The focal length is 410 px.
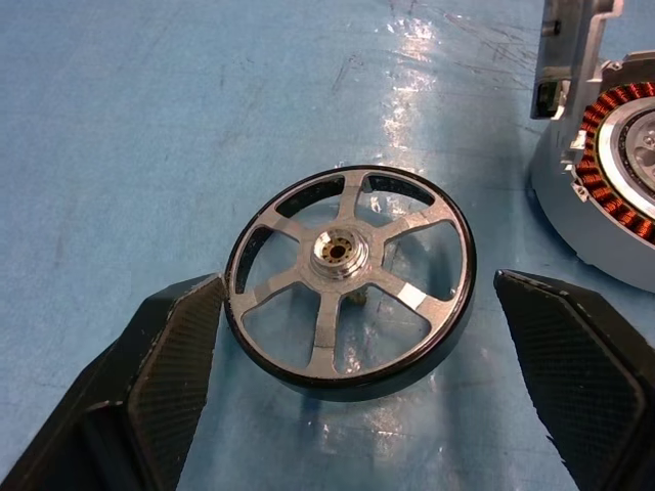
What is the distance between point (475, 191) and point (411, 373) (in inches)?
3.50

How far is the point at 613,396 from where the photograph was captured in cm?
6.1

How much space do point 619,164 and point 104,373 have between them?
0.540 ft

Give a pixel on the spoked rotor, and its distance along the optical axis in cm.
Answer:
(350, 280), 11.2 cm

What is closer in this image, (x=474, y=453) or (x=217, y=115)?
(x=474, y=453)

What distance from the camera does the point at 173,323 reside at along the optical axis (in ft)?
0.24

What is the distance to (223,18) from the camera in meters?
0.22

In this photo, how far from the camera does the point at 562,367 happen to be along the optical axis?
0.07m

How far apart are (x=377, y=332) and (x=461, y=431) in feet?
0.13

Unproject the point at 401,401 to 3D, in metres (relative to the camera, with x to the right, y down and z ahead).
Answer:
(0.025, 0.050, 0.131)

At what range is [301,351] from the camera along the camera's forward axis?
136mm

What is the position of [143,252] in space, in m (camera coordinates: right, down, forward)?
(-0.073, 0.001, 0.161)

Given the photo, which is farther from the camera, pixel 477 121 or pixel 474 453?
pixel 477 121

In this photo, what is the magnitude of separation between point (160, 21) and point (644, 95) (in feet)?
0.77

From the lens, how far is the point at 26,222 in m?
0.17

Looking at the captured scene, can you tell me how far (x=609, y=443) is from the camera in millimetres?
62

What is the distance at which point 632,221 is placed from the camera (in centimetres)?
13.2

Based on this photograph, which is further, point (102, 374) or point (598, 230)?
point (598, 230)
